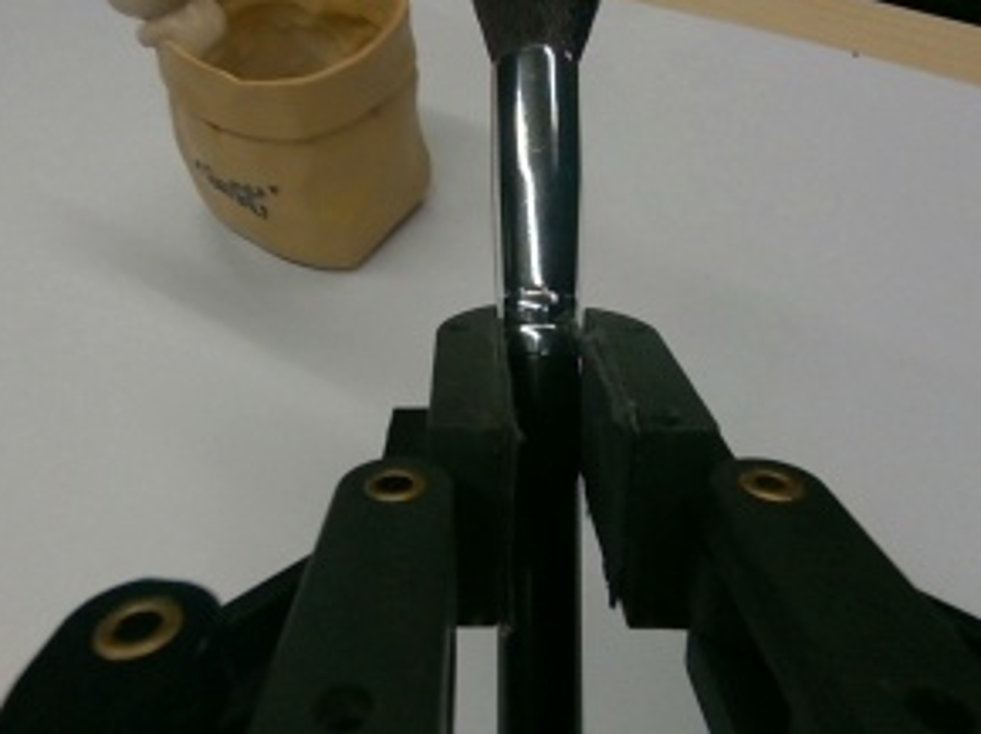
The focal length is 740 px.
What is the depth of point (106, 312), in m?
0.245
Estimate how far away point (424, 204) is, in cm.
27.1
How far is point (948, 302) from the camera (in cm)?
23.8
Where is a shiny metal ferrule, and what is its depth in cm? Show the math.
Location: (536, 72)
Endpoints: (537, 49), (537, 353)
Size in pixels = 353 - 49 = 304 px
Real size ≈ 3.7 cm
Depth = focal length · real size / size in pixels = 740 · 3.7 / 304 = 9.0 cm
